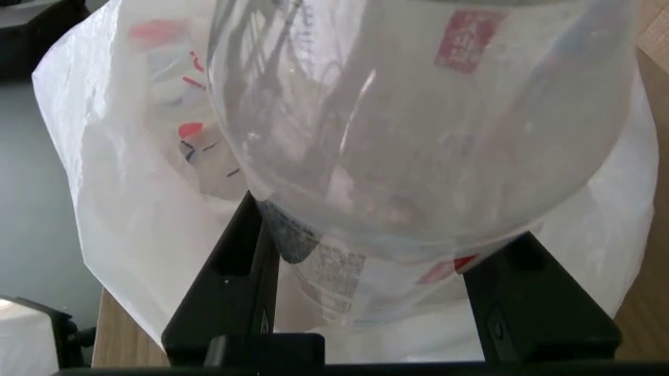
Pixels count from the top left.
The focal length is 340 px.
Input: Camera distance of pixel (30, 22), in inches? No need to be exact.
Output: Estimated at 42 in.
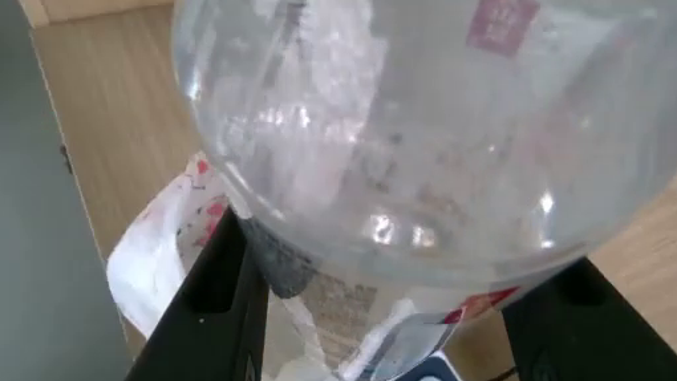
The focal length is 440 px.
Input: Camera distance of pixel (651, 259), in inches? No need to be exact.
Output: Estimated at 17 in.
